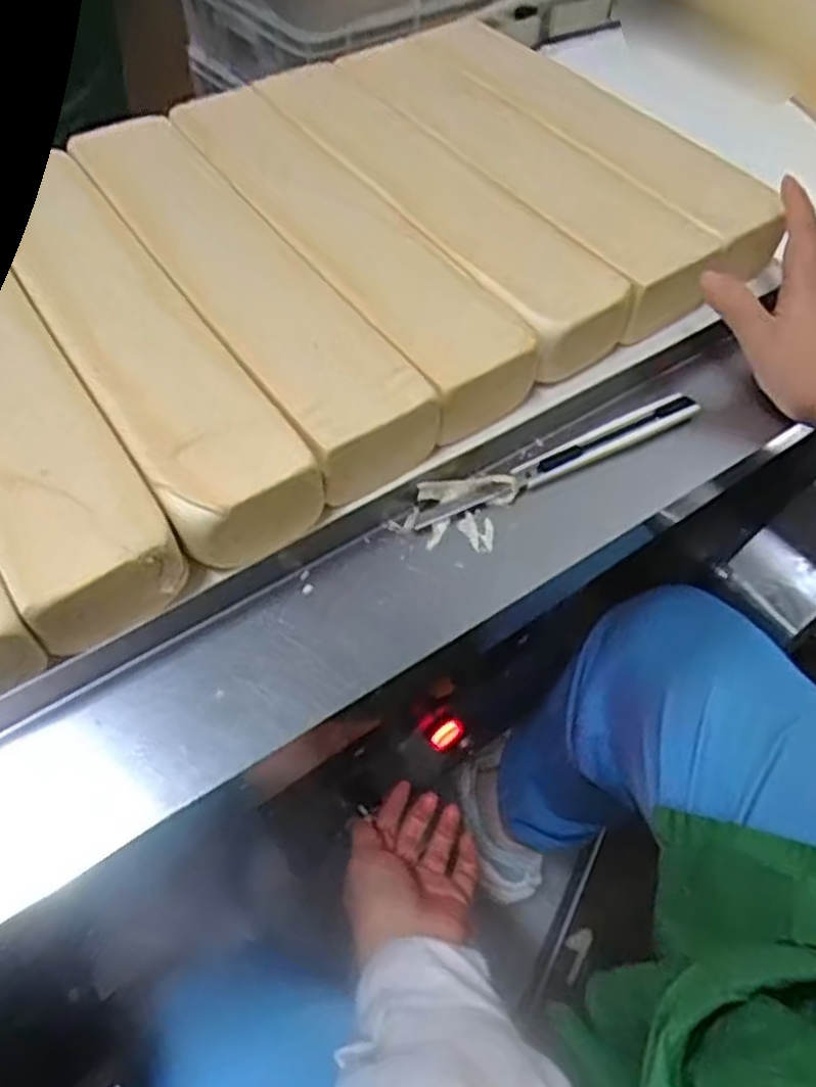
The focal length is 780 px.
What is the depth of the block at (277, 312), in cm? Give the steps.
Edge pixels: (139, 119), (400, 475)
True span ≈ 28.3 cm
Apparent span = sqrt((400 - 139)^2 + (475 - 119)^2) = 441 px
Distance from the camera = focal length * true span / apparent span = 780 * 28.3 / 441 = 50.1 cm
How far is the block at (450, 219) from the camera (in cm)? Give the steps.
Edge pixels: (321, 64), (604, 357)
True span ≈ 28.8 cm
Apparent span = sqrt((604 - 321)^2 + (357 - 64)^2) = 407 px
Distance from the camera = focal length * true span / apparent span = 780 * 28.8 / 407 = 55.2 cm
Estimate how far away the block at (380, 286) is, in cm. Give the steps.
Edge pixels: (239, 89), (506, 415)
True span ≈ 28.8 cm
Apparent span = sqrt((506 - 239)^2 + (415 - 89)^2) = 421 px
Distance from the camera = focal length * true span / apparent span = 780 * 28.8 / 421 = 53.4 cm
